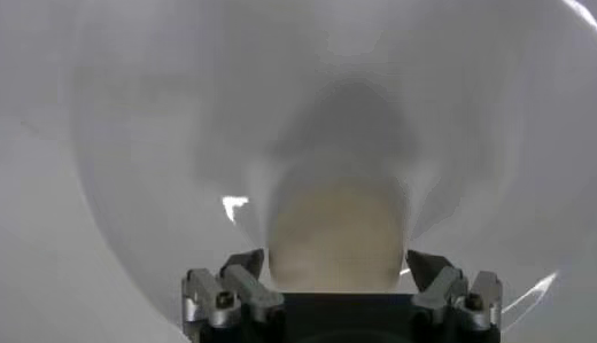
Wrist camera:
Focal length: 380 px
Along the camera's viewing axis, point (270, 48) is 23 centimetres out.
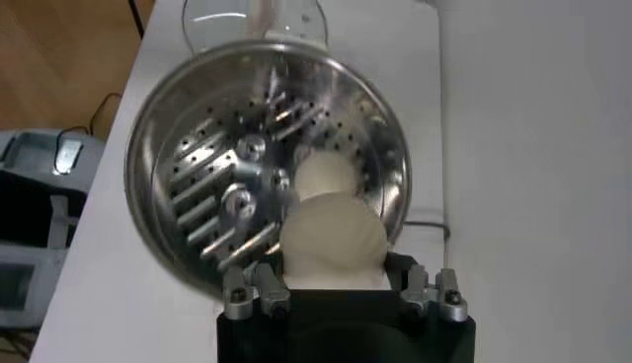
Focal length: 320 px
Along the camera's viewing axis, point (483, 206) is 51 centimetres out.
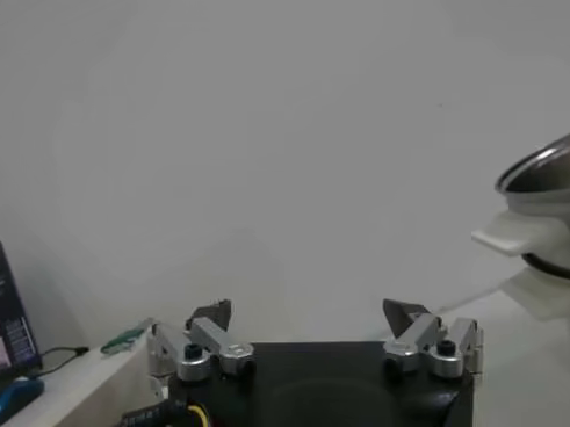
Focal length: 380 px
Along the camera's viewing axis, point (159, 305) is 74 centimetres out.
